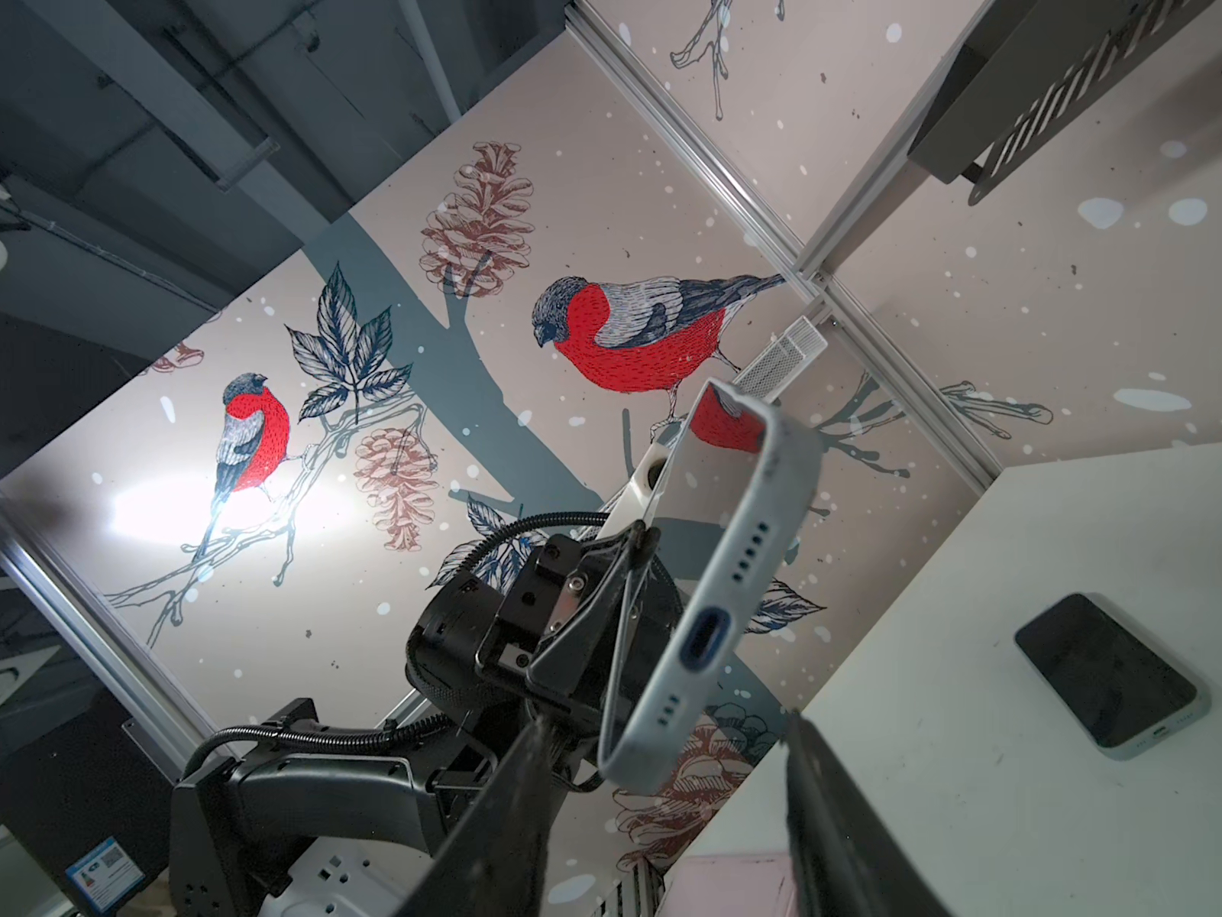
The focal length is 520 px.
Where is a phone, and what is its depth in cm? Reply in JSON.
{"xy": [1132, 701], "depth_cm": 36.5}
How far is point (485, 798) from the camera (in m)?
0.074
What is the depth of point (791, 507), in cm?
9.1
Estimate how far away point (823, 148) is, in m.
0.649
